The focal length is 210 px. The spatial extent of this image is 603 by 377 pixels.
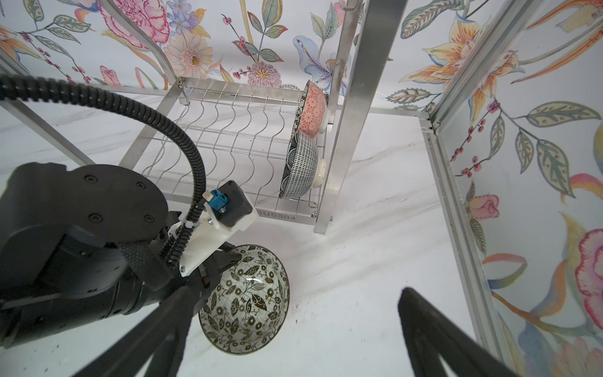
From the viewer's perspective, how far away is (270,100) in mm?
525

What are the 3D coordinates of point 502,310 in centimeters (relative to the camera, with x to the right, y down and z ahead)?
(35.3, 20.9, 35.4)

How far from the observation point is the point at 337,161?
22.0 cm

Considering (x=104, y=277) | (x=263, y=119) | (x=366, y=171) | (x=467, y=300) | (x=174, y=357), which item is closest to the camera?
(x=174, y=357)

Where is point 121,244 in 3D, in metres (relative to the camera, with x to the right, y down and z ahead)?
(-0.101, 0.037, 0.124)

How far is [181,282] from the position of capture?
0.205 m

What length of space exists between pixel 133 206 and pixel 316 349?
301 mm

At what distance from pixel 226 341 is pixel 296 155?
0.804ft

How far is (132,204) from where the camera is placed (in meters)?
0.139

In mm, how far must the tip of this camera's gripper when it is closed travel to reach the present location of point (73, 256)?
114

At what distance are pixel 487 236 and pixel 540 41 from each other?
313 millimetres

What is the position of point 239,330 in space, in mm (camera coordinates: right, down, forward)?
(-74, 193, 286)

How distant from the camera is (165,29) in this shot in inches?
19.41

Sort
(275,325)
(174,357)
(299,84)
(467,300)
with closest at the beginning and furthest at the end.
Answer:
(174,357)
(275,325)
(467,300)
(299,84)

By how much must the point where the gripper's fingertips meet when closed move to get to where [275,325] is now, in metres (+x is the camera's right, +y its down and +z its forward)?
(-0.022, 0.130, 0.181)

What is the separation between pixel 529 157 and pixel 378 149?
23.7cm

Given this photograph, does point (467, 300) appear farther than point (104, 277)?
Yes

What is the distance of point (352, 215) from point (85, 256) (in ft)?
1.202

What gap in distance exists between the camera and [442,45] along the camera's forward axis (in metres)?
0.444

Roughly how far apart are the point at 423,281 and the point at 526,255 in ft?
0.516

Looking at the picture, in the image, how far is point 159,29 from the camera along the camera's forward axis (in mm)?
496

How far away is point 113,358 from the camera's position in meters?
0.058

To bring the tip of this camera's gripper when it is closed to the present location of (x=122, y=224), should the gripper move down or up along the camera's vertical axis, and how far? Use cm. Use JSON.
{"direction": "up", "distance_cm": 2.4}

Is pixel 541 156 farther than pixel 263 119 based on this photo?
No

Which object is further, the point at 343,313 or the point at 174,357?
the point at 343,313

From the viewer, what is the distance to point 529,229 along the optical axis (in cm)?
32.5

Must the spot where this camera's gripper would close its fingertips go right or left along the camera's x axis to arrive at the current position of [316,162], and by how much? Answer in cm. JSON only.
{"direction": "right", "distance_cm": 3.7}
